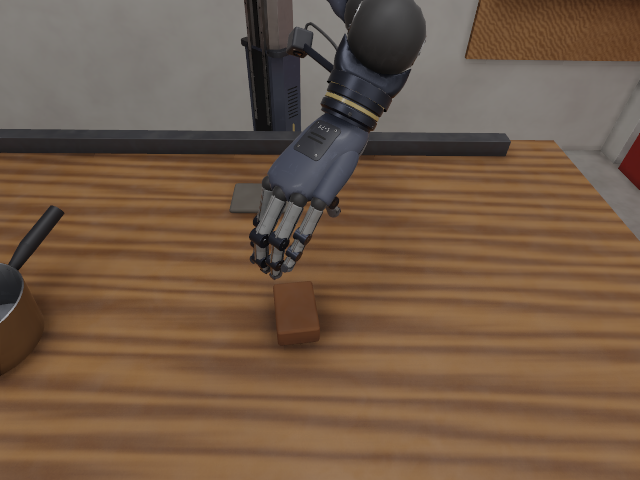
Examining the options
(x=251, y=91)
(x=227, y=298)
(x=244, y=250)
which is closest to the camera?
(x=227, y=298)

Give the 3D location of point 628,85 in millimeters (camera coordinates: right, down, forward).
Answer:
(1712, -857, 2257)

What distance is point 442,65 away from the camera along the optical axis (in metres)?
2.166

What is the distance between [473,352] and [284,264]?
333mm

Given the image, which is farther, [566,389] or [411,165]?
[411,165]

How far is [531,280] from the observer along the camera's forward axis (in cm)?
67.5

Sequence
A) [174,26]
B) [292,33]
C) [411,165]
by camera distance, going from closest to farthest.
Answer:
[292,33] → [411,165] → [174,26]

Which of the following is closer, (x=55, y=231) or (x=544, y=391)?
(x=544, y=391)

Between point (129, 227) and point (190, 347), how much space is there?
0.303 meters

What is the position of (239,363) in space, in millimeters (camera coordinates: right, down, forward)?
(-110, 169, 555)

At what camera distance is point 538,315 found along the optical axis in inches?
24.54

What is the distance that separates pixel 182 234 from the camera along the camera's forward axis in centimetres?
74.1

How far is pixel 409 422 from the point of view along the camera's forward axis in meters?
0.501

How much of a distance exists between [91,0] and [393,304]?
2.157 metres

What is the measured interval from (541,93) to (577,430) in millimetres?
2269

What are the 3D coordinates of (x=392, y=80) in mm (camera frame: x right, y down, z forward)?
(69, -151, 384)

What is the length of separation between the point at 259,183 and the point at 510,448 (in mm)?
620

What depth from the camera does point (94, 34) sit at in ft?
6.672

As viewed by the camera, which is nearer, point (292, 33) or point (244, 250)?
point (292, 33)

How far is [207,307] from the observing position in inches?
24.52

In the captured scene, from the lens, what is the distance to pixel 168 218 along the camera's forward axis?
77.3 cm

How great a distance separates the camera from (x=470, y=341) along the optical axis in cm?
58.7

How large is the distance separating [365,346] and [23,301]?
46.0cm
